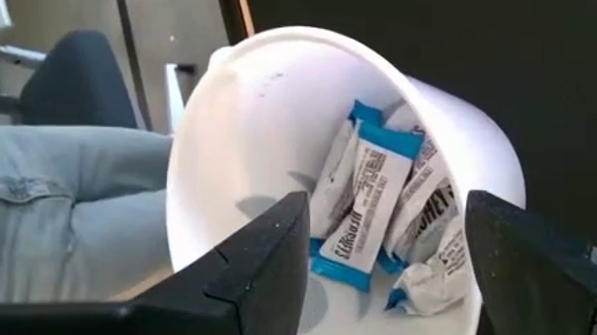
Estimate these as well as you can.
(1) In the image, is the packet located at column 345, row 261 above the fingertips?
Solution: No.
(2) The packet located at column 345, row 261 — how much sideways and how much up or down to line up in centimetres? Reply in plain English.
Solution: Shift 1.4 cm left and 8.3 cm down.
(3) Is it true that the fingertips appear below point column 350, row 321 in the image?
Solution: No.
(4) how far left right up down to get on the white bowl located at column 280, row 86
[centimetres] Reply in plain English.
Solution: 4.2 cm left and 0.6 cm up, then it's aligned.
